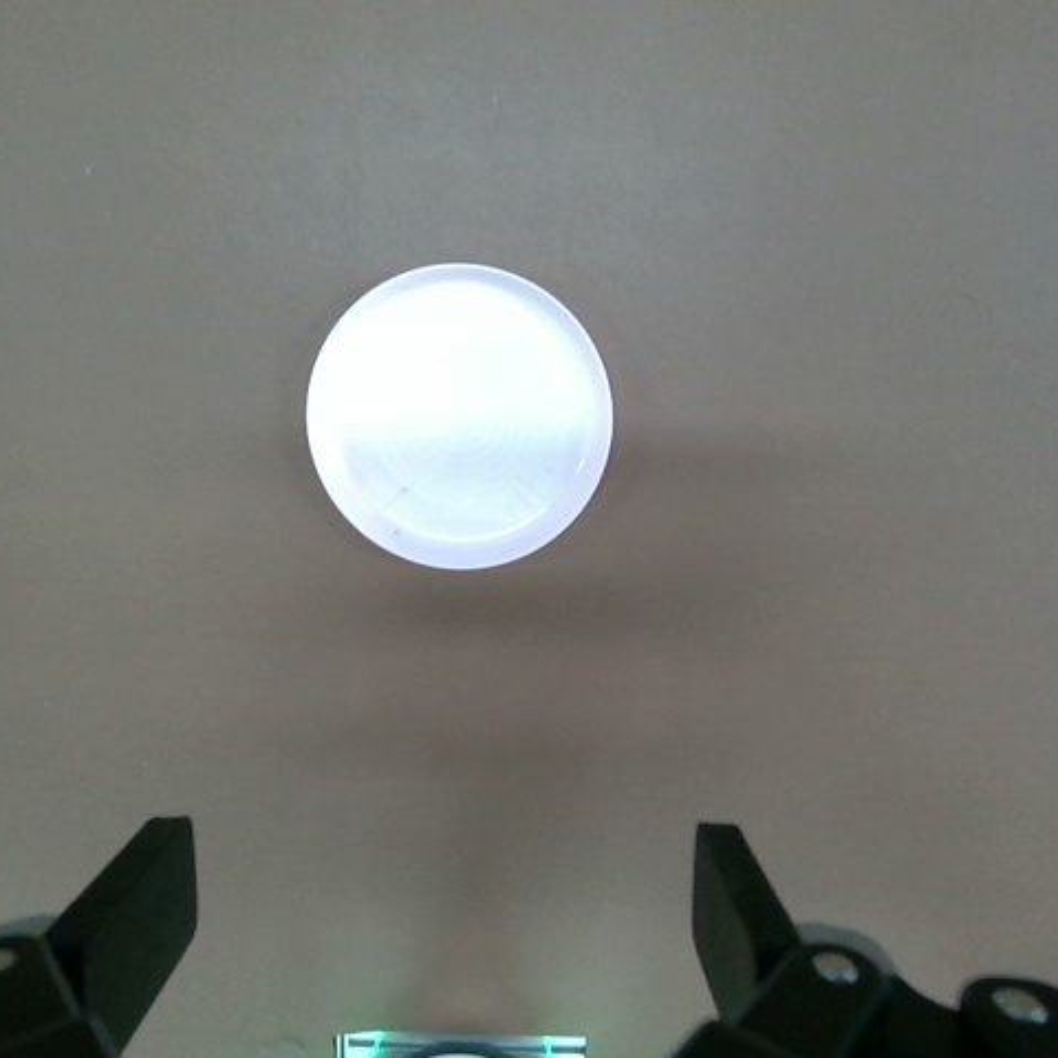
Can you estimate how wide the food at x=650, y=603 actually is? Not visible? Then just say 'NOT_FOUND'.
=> NOT_FOUND
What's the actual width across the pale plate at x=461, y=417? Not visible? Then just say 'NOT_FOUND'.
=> The pale plate at x=461, y=417 is approximately 18.7 centimeters in width.
